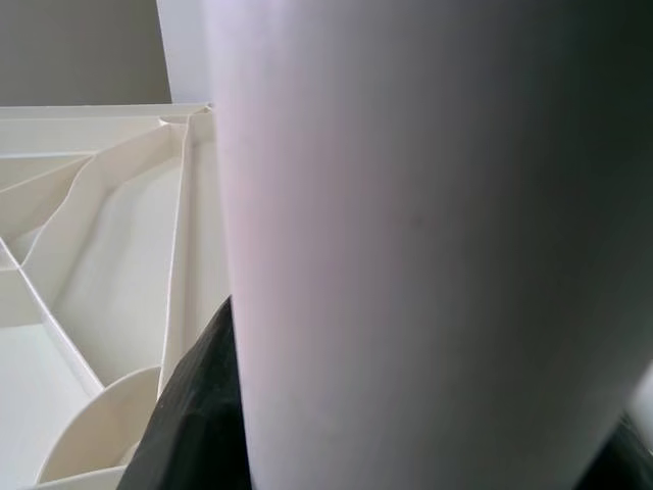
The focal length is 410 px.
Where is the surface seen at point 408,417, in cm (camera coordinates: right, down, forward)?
(1.2, 2.6, 6.0)

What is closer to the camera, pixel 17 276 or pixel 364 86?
pixel 364 86

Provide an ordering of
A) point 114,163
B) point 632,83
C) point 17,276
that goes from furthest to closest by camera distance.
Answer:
point 114,163, point 17,276, point 632,83

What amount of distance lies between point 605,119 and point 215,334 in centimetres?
6.5

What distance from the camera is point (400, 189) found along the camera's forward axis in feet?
0.159

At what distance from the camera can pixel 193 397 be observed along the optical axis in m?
0.064

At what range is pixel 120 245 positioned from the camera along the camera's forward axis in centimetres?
24.9

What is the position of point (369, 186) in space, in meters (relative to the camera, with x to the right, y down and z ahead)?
(0.005, -0.006, 0.049)

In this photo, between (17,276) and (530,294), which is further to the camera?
(17,276)

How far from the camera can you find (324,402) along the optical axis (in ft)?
0.200

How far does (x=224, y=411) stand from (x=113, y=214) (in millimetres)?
255

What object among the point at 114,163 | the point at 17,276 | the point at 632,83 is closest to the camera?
the point at 632,83

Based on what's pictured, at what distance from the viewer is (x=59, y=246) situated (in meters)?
0.226

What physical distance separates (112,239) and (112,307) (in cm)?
6.9

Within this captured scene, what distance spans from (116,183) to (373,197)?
32.3cm

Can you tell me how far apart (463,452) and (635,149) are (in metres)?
0.047

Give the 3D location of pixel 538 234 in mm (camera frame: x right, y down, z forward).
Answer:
(25, -1, 49)

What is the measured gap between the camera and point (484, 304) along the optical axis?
0.052 metres

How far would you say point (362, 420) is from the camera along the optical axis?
61 mm

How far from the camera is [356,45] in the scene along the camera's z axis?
46 millimetres

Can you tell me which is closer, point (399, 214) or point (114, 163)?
point (399, 214)

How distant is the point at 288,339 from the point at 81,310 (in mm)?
177

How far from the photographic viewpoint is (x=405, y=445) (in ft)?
0.203
